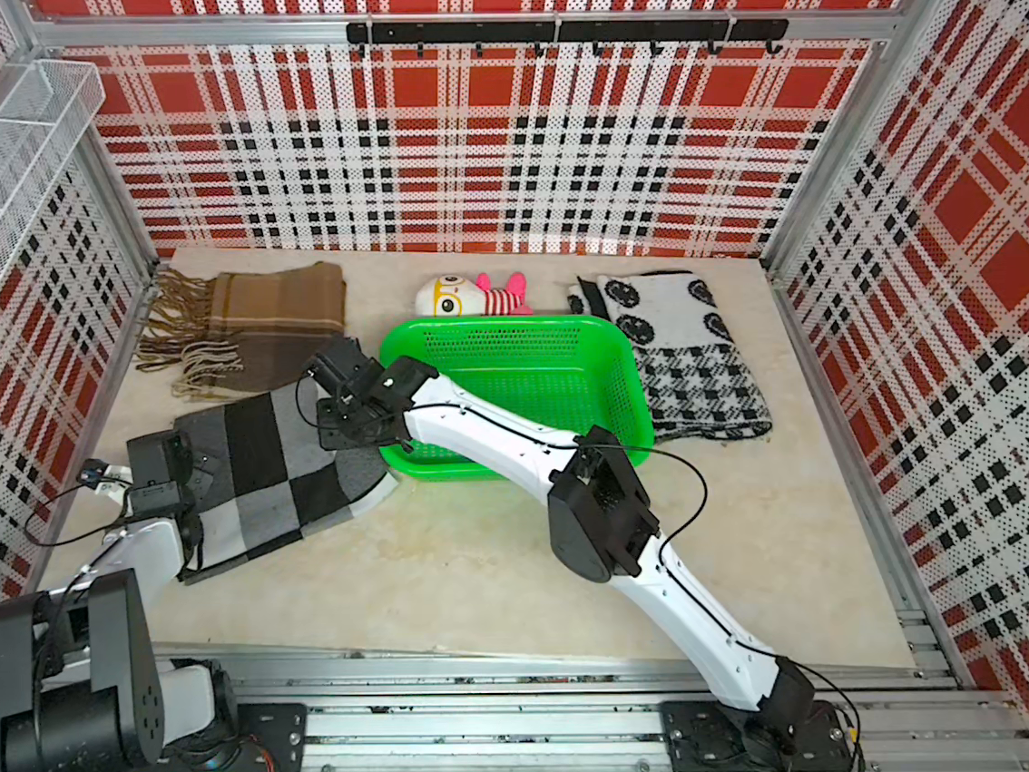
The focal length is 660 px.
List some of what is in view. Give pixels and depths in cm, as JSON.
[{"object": "black hook rail", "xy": [534, 34], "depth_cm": 90.3}]
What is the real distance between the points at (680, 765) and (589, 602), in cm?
19.0
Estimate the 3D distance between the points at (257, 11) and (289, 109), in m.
0.165
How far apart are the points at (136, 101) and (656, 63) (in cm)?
79.0
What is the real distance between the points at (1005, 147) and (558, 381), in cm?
62.6
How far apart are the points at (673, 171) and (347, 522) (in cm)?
79.1
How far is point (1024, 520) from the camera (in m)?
0.757
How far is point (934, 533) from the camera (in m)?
0.892
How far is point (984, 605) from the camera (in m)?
0.813
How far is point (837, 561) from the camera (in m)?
0.886
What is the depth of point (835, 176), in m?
1.086
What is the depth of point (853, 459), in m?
1.031
